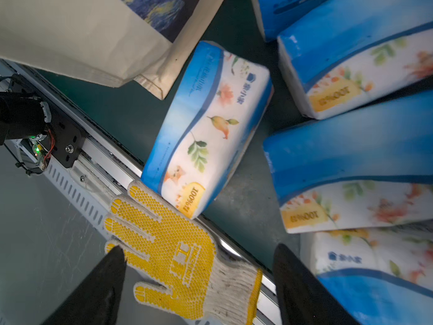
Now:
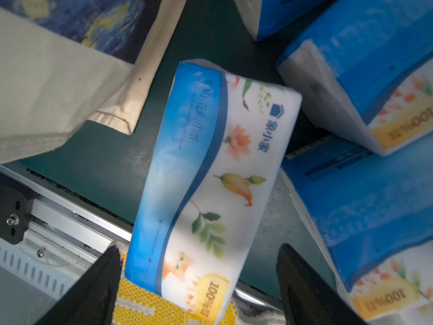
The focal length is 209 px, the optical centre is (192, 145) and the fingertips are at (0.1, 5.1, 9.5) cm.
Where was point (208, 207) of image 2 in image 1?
[200, 137]
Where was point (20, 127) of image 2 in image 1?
[102, 64]
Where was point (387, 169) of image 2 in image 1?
[318, 127]
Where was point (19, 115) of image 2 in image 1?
[103, 56]
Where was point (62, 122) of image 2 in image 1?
[122, 70]
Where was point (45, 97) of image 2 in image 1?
[118, 49]
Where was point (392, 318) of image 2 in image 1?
[310, 235]
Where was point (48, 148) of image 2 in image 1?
[111, 84]
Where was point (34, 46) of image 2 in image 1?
[121, 16]
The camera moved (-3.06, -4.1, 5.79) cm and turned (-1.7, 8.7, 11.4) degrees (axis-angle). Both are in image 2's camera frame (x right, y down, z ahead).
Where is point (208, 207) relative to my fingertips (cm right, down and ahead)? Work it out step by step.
Same point in image 1: (200, 137)
Lens distortion: small
Without the rotation = (200, 137) rotated by (1.7, -8.7, -11.4) degrees = (166, 132)
Shift in y = 132 − 207 = -75 px
Pixels from centre = 132 − 145 = -13 px
Depth = (focal length × move down − pixels from centre × move ahead) ÷ shift = (209 × (-4.1) − (-13) × 5.79) ÷ (-75) = (-856.9 − (-75.27)) ÷ (-75) = -781.63 ÷ (-75) = 10.4 cm
Right of the camera ≈ 0.8 cm
Down from the camera ≈ 2.9 cm
Offset = (right, down, depth) − fingertips = (0.8, 2.9, 10.4) − (0.1, 5.1, 9.5) = (0.7, -2.2, 0.9) cm
Between the fingers? no
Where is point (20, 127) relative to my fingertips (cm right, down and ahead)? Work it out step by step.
Same point in image 1: (102, 64)
Lens distortion: small, but non-square pixels can throw off triangulation
Depth by eye ≈ 9.4 cm
Right of the camera = (x − centre x) × depth ÷ focal length = (20 − 192) × 9.4 ÷ 209 = -7.7 cm
Down from the camera = (y − centre y) × depth ÷ focal length = (127 − 145) × 9.4 ÷ 209 = -0.8 cm
Offset = (right, down, depth) − fingertips = (-7.7, -0.8, 9.4) − (0.1, 5.1, 9.5) = (-7.8, -5.9, -0.1) cm
Between the fingers? no
